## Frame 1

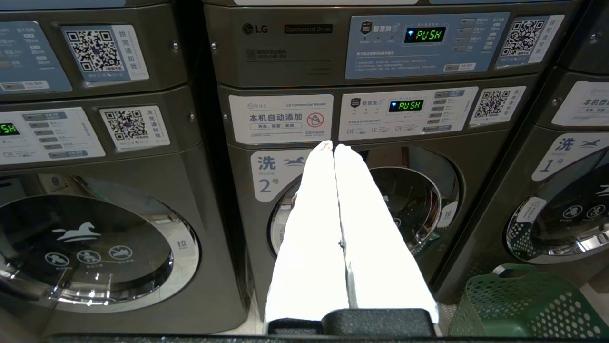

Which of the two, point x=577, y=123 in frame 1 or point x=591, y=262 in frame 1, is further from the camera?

point x=591, y=262 in frame 1

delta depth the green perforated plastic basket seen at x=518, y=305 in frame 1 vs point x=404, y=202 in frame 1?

about 327 mm

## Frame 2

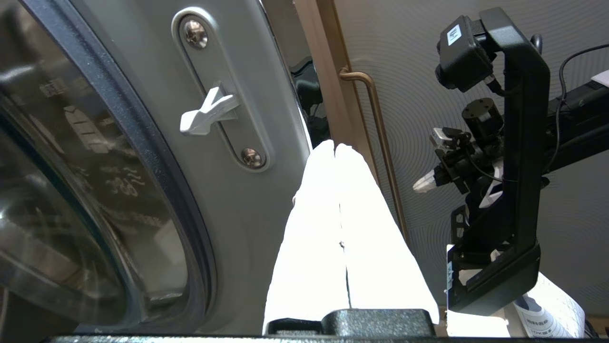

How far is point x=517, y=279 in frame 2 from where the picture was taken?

about 419 mm

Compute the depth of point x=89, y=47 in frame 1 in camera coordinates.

about 463 mm

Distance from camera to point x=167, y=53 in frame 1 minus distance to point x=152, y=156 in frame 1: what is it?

about -110 mm

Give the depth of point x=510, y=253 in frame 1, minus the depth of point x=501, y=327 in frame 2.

552 mm

